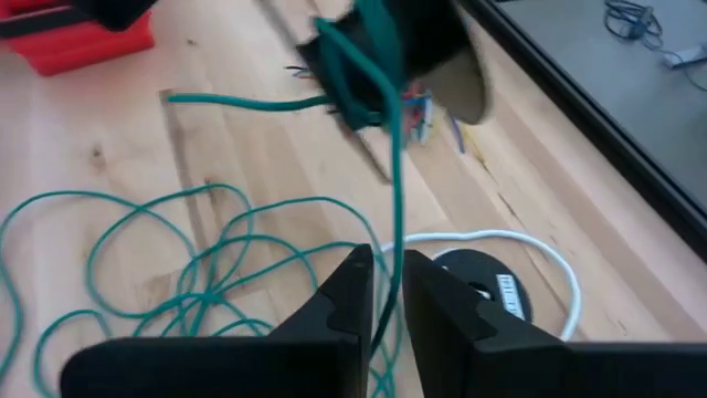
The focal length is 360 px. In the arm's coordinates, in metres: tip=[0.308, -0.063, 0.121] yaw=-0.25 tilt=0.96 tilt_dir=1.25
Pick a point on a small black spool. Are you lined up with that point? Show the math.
Small black spool: pixel (472, 265)
Going straight down, the gripper lands at: (352, 350)
Error right in the image ~ 0.070 m
Error up in the image ~ 0.044 m
Image right, in the arm's axes = (cos(yaw), sin(yaw)) = (cos(-0.25), sin(-0.25)) = (0.969, -0.247)
Image up, in the arm's axes = (-sin(yaw), cos(yaw)) = (0.247, 0.969)
Move = error right * image right + error up * image up = 0.070 * (0.969, -0.247) + 0.044 * (0.247, 0.969) = (0.079, 0.025) m
Target = tip + move = (0.308, -0.063) + (0.079, 0.025) = (0.387, -0.038) m
Length of the move = sqrt(0.079**2 + 0.025**2) = 0.083 m
Lined up (within 0.02 m)? 0.083 >= 0.02, so no
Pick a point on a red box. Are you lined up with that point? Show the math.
Red box: pixel (62, 49)
Going straight down, the gripper lands at: (352, 350)
Error right in the image ~ -0.237 m
Error up in the image ~ 0.210 m
Image right, in the arm's axes = (cos(yaw), sin(yaw)) = (cos(-0.25), sin(-0.25)) = (0.969, -0.247)
Image up, in the arm's axes = (-sin(yaw), cos(yaw)) = (0.247, 0.969)
Move = error right * image right + error up * image up = -0.237 * (0.969, -0.247) + 0.210 * (0.247, 0.969) = (-0.178, 0.262) m
Target = tip + move = (0.308, -0.063) + (-0.178, 0.262) = (0.130, 0.199) m
Length of the move = sqrt((-0.178)**2 + 0.262**2) = 0.317 m
Lined up (within 0.02 m)? 0.317 >= 0.02, so no
